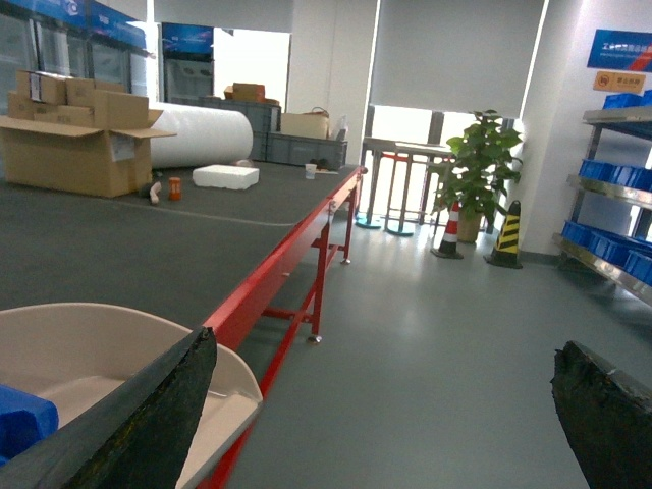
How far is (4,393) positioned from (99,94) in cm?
155.2

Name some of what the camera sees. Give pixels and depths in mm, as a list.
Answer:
- tray [93, 341]: 290 mm

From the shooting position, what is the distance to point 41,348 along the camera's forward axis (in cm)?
27.5

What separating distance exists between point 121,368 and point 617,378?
30.3 cm

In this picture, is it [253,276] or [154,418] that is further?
[253,276]

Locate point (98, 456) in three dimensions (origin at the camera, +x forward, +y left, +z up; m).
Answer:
(0.062, 0.036, -0.031)

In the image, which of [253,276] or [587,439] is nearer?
[587,439]

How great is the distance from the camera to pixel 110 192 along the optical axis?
1.523 meters

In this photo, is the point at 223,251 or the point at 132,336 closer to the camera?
the point at 132,336

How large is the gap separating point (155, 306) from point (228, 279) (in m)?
0.185

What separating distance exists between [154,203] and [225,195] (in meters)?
0.355

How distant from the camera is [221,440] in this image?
0.243 m

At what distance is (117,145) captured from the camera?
152.7 centimetres

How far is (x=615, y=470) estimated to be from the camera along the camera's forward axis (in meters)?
0.077

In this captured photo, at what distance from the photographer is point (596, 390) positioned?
81mm

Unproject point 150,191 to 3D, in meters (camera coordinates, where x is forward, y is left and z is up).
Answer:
(1.596, 0.720, 0.238)

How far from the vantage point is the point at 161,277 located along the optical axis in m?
0.910

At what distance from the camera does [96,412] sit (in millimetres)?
71
